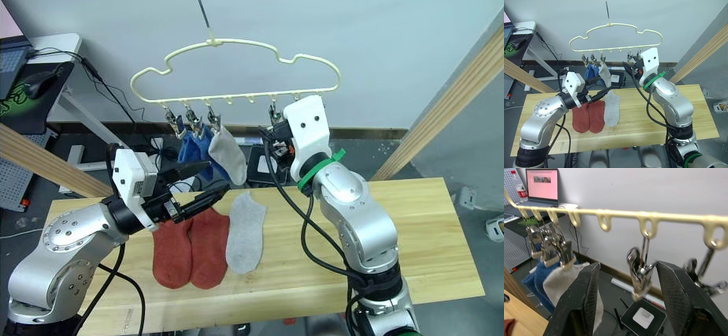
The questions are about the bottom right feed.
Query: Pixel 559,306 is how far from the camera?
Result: 6.1 centimeters
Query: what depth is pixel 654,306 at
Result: 95.4 centimeters
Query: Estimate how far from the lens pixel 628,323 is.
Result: 87.4 centimeters
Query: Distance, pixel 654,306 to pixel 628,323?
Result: 22.0 centimeters
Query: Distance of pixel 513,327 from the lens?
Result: 29.0 centimeters
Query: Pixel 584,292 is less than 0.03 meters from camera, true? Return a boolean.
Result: false
